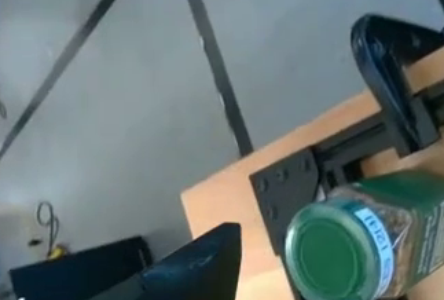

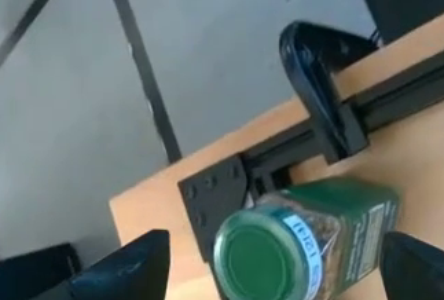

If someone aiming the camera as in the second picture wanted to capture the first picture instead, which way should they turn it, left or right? Left
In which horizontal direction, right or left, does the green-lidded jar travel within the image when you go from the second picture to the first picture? Right
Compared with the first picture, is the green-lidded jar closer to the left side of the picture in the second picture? Yes
